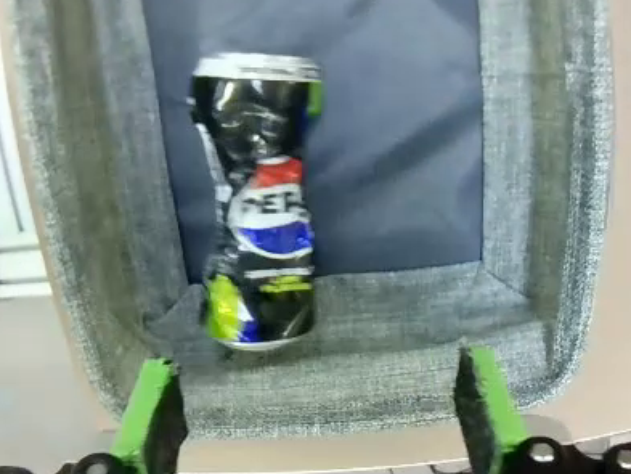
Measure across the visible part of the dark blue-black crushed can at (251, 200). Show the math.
Actual size: about 13.4 cm
Opposite edges: (246, 349), (257, 53)
Size in pixels = sqrt((257 - 246)^2 + (349 - 53)^2) = 296 px
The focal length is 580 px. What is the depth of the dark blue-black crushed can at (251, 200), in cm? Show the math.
Distance = focal length * actual size / size in pixels = 580 * 13.4 / 296 = 26.3 cm
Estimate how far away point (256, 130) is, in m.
0.248
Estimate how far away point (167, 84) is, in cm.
27.6
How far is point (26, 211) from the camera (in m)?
0.454
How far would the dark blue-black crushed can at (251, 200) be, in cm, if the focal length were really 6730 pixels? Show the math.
Distance = focal length * actual size / size in pixels = 6730 * 13.4 / 296 = 304.7 cm
